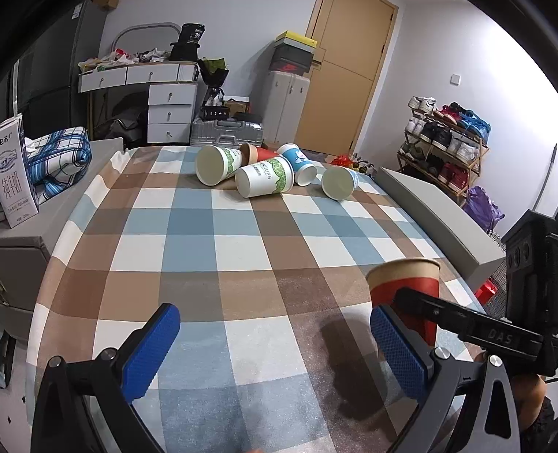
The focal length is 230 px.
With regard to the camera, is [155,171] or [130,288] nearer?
[130,288]

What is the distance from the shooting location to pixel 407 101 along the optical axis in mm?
1701

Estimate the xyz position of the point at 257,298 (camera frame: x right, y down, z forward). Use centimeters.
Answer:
(-2.2, 7.4, 22.4)

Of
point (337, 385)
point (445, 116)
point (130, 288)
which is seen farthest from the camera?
point (445, 116)

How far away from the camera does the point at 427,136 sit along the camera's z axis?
1243 mm

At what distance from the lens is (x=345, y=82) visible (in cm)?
192.4

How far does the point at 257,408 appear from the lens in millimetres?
132

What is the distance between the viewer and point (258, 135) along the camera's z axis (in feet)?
4.677

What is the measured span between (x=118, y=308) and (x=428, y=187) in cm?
88.1

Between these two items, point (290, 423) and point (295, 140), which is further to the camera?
point (295, 140)

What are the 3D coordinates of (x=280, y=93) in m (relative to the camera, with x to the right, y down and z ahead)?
(0.013, -0.992, 1.464)

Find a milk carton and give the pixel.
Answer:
[10, 175]

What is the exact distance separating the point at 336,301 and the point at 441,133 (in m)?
1.552

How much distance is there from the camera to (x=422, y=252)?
1.282ft

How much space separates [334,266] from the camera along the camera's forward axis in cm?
29.4

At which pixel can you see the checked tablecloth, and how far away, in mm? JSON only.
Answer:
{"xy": [238, 249], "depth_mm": 277}

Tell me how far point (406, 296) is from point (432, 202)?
529 mm

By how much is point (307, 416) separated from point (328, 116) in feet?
8.045

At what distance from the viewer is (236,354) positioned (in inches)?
6.63
